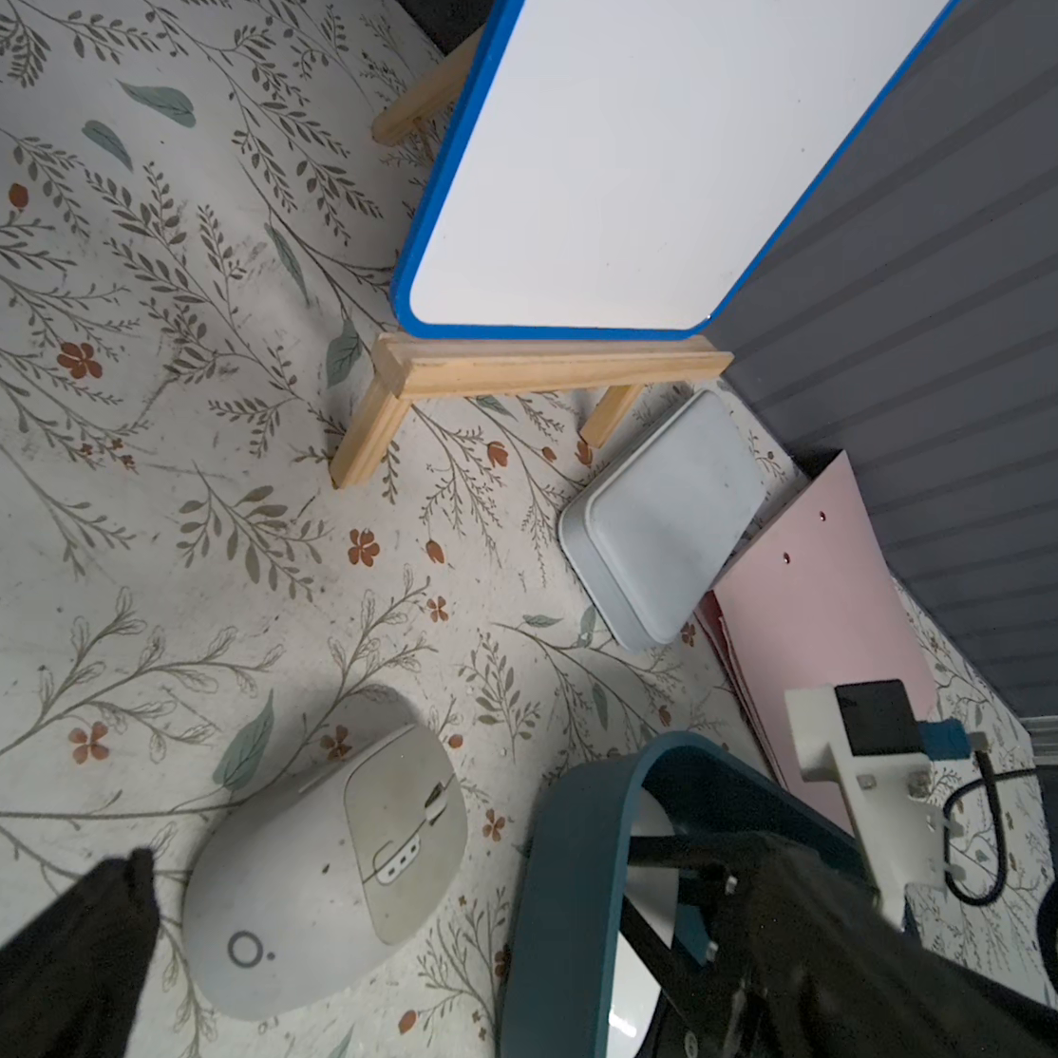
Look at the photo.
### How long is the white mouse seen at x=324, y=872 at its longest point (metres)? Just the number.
0.103

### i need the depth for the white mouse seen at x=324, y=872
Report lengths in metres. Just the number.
0.199

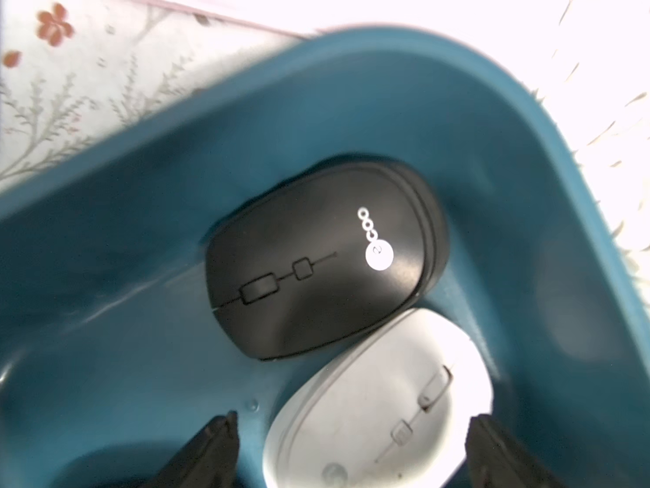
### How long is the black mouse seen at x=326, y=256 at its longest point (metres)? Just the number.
0.091

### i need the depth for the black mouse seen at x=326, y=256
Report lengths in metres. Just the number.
0.102

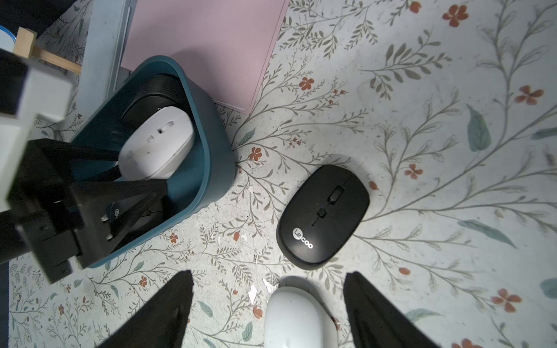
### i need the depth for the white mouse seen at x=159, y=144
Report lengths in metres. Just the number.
0.200

